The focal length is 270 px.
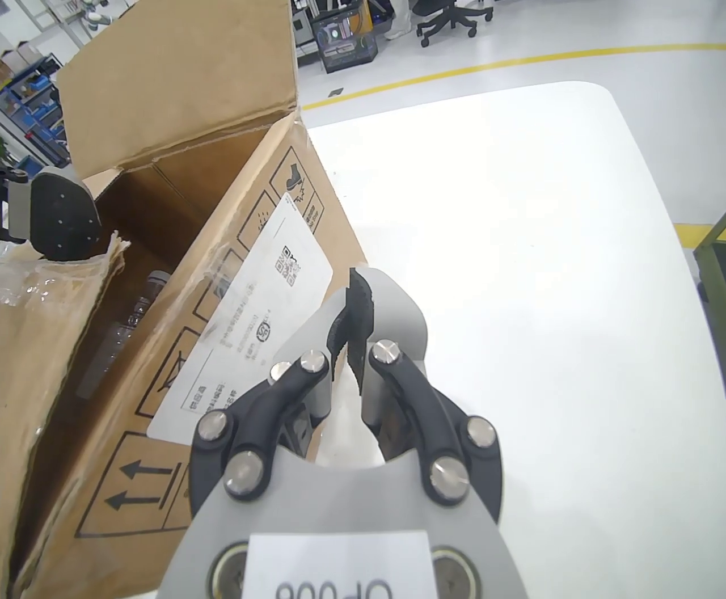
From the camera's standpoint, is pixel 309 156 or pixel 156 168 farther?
pixel 156 168

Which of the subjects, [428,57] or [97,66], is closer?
[97,66]

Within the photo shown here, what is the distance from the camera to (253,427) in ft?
0.21

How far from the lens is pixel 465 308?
22.6 centimetres

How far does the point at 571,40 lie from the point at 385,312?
258.6 cm

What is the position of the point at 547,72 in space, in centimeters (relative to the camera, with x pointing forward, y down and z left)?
(142.8, -124.5, -110.4)

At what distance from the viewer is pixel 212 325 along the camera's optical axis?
12.1cm

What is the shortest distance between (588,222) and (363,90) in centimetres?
226.5

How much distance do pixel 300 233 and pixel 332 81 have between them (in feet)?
8.97

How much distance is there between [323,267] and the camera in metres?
0.19

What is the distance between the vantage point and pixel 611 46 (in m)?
1.39

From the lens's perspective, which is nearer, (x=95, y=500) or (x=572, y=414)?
(x=95, y=500)

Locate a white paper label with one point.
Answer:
[249,324]

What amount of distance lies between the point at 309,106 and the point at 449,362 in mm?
2500

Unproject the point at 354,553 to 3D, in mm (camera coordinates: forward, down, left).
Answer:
(47, 48, 0)

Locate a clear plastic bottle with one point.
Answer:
[122, 336]

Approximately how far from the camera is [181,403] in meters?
0.11

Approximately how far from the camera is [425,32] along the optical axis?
7.165ft

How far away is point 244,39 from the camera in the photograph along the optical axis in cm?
16.1
